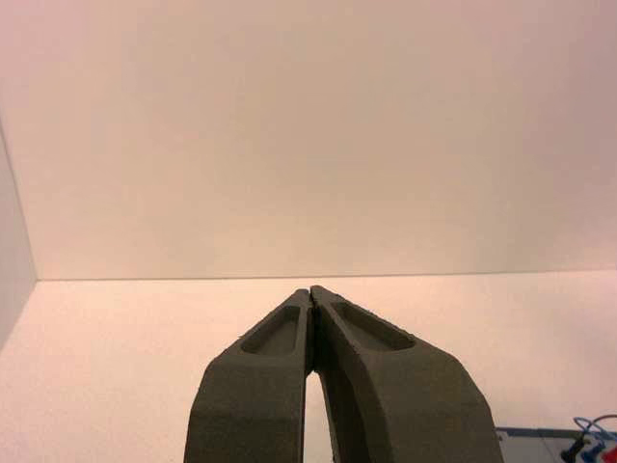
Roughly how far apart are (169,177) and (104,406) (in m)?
0.304

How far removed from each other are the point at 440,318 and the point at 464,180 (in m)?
0.216

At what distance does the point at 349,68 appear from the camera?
0.538 metres

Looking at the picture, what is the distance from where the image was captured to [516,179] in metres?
0.672

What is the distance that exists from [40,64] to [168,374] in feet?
1.354

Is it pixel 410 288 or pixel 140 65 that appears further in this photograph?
pixel 410 288

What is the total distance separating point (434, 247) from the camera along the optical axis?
719 millimetres

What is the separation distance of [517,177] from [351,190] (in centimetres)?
26.5

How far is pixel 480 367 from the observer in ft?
1.925

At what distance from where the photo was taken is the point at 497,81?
0.581m

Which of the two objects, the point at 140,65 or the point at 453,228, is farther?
the point at 453,228

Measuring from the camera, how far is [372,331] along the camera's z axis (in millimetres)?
87

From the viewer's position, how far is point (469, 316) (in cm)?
66.5

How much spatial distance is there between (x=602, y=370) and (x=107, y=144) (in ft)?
2.452

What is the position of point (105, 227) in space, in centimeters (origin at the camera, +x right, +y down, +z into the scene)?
(-30.2, -0.6, 60.1)

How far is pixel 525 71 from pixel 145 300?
634 millimetres

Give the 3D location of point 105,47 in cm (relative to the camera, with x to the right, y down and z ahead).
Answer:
(-24.1, -21.8, 47.7)

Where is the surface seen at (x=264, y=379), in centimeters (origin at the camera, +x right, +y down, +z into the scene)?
(-0.7, 2.3, 6.4)

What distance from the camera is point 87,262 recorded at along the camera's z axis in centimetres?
62.9

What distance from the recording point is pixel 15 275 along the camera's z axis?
22.06 inches
